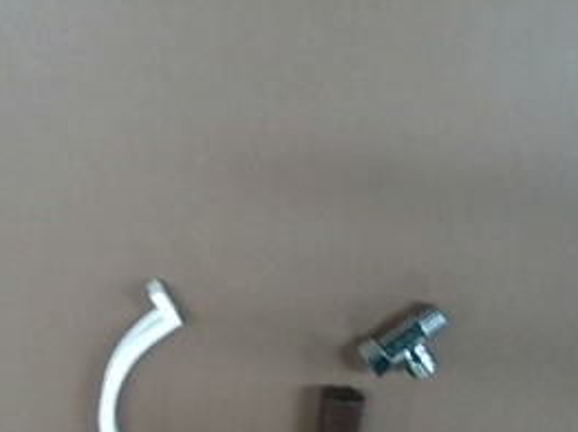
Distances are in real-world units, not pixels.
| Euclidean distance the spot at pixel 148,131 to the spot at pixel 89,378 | 16.6 centimetres |
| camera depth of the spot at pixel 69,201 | 52.7 centimetres |
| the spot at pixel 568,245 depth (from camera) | 58.4 centimetres |
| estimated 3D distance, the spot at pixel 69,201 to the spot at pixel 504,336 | 30.3 centimetres |
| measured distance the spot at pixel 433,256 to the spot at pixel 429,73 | 11.7 centimetres |
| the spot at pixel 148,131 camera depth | 52.7 centimetres |
